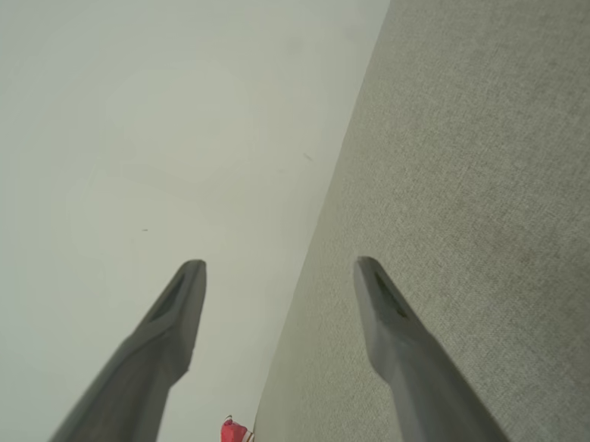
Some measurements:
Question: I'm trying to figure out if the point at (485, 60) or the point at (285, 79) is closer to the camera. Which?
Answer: the point at (485, 60)

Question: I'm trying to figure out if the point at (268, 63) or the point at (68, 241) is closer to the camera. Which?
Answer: the point at (268, 63)

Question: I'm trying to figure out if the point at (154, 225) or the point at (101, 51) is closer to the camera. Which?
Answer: the point at (101, 51)

